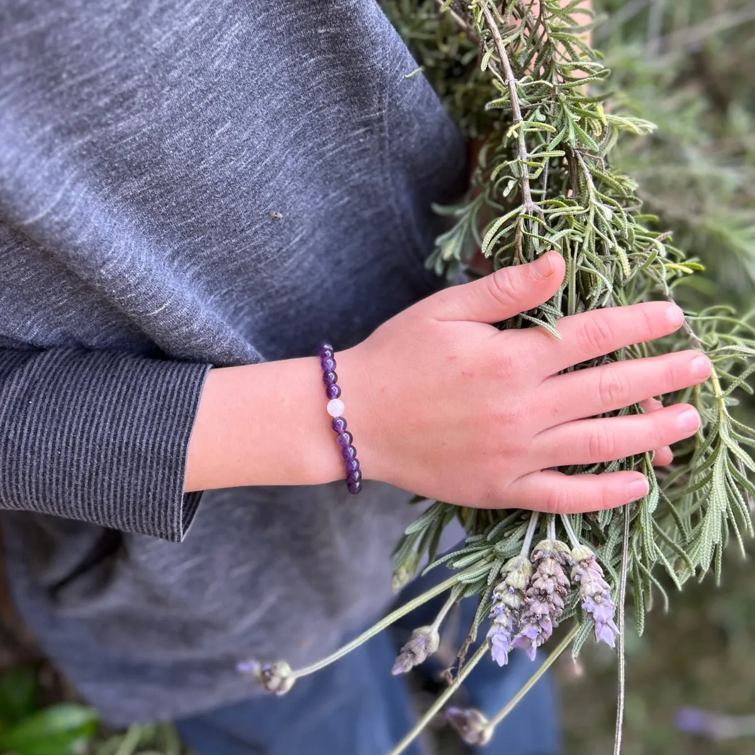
longest extent of the amethyst bracelet - 6 cm
the amethyst bracelet depth estimate - 35 cm
